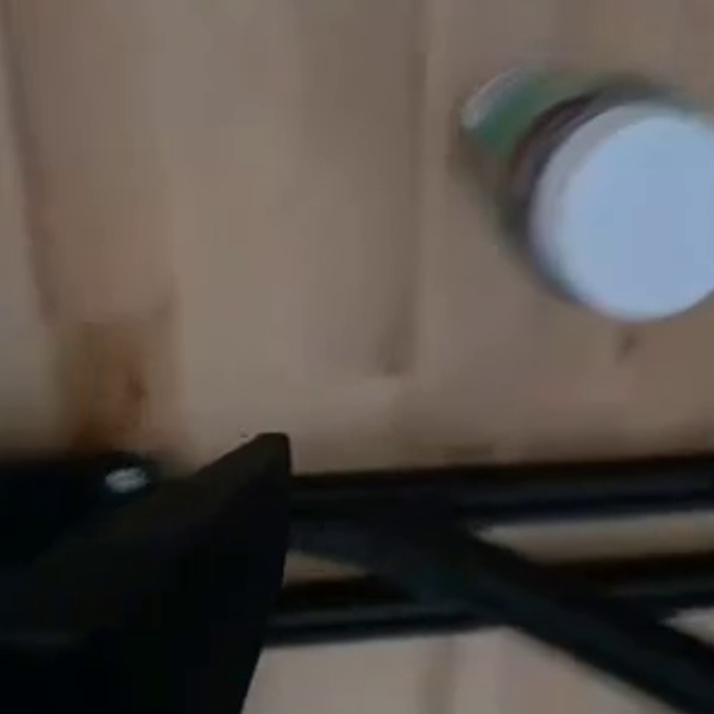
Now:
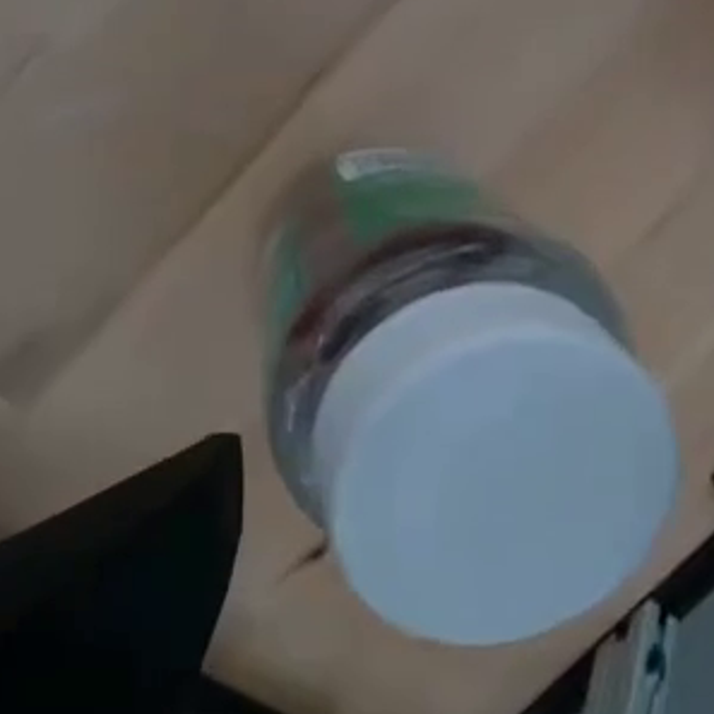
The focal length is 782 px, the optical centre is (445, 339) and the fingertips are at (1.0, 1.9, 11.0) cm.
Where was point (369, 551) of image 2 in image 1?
[613, 295]
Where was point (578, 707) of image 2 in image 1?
out of view
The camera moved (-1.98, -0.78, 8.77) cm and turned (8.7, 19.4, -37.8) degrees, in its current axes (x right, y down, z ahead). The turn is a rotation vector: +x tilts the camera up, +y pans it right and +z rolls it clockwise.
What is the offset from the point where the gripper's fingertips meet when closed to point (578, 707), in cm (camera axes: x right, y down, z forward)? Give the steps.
In image 1: out of view, so can't triangulate
Estimated depth ≈ 28.9 cm
Right of the camera = (x - centre x) * depth / focal length = (578 - 445) * 28.9 / 782 = 4.9 cm
Down from the camera = (y - centre y) * depth / focal length = (707 - 339) * 28.9 / 782 = 13.6 cm
From the fingertips = (right, down, depth) - fingertips = (4.9, 13.6, 28.9) - (1.0, 1.9, 11.0) = (3.9, 11.7, 17.9) cm
Between the fingers? no
